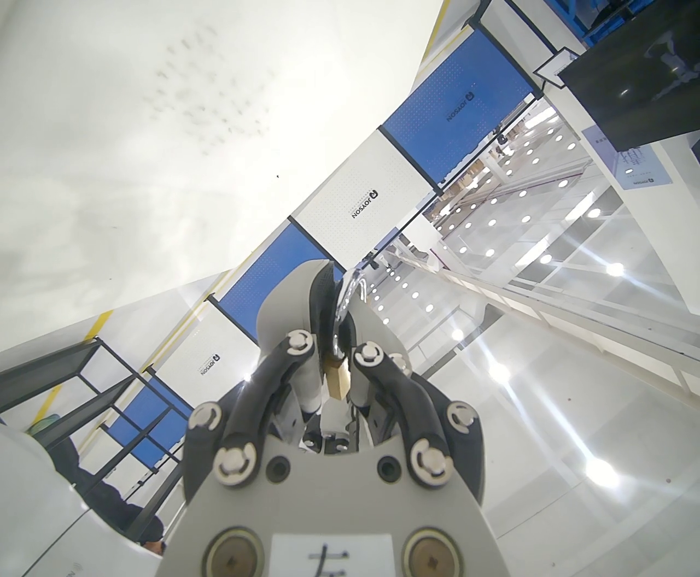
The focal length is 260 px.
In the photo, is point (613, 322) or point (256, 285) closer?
point (256, 285)

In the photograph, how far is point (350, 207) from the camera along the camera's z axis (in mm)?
3219

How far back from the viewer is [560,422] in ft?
20.444

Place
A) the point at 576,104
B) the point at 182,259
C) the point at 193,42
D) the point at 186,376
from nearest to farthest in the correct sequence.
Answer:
1. the point at 193,42
2. the point at 182,259
3. the point at 576,104
4. the point at 186,376

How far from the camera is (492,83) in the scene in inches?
108.30

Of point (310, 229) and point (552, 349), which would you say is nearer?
point (310, 229)

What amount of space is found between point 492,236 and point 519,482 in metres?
6.900

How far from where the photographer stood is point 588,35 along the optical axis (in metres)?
1.751

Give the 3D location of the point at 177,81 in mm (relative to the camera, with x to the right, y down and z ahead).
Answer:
(-100, -128, 152)

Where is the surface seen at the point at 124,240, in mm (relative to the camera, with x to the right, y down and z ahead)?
(-212, -48, 249)

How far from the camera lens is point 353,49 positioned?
0.264m

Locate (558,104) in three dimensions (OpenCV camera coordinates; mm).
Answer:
(2399, -2032, 2659)

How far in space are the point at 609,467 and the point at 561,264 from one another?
5.037 metres

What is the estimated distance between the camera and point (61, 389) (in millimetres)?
2219

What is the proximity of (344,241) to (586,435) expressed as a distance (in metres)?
7.467

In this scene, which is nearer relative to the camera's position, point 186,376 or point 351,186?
point 351,186

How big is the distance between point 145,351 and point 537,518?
29.566 ft

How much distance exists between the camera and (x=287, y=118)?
285mm

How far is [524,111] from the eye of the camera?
2.804 metres

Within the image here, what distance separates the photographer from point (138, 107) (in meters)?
0.147

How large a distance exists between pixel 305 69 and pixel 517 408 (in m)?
9.160

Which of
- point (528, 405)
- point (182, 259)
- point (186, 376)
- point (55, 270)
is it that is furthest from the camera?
point (528, 405)

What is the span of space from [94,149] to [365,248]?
3.221 metres
